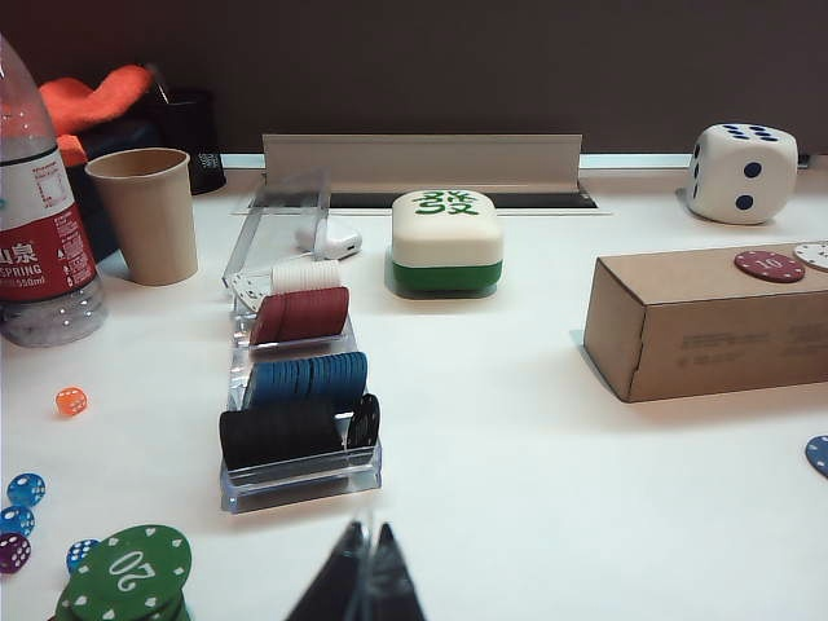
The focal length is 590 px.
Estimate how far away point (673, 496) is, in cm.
29.1
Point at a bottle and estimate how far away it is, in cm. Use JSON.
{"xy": [40, 232], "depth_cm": 36.6}
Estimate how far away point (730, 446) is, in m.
0.320
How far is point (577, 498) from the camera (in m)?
0.290
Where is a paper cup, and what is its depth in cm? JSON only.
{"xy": [146, 215], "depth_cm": 44.4}
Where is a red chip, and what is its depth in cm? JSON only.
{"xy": [770, 267], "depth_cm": 35.2}
